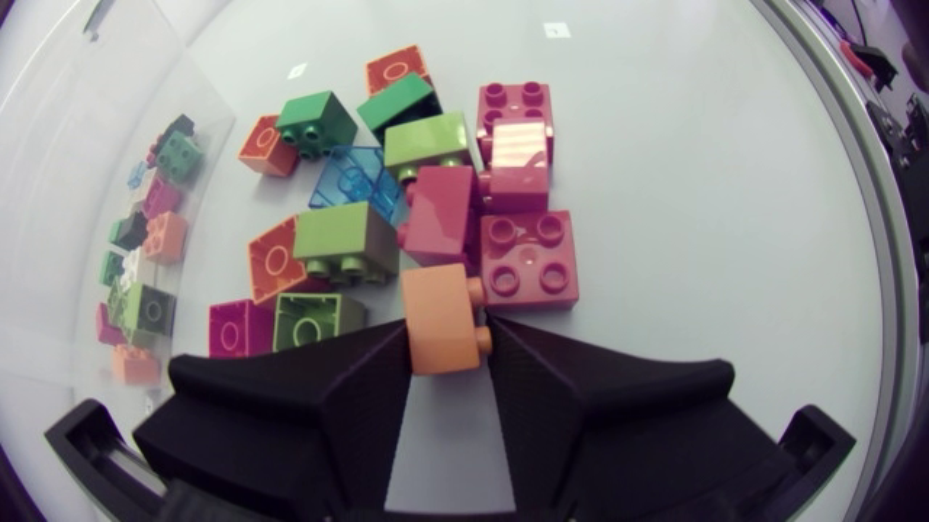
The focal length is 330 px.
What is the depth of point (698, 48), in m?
0.14
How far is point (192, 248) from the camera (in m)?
0.18
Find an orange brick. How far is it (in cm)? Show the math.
Pixel: (442, 322)
Edges: (439, 266), (454, 372)
Size in the image = sqrt((454 - 439)^2 + (372 - 266)^2) = 107 px
True size ≈ 3.2 cm
Distance from the camera = focal length * true size / size in the image = 330 * 3.2 / 107 = 9.9 cm
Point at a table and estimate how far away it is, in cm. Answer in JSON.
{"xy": [697, 218], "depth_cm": 11.2}
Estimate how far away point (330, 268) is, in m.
0.12
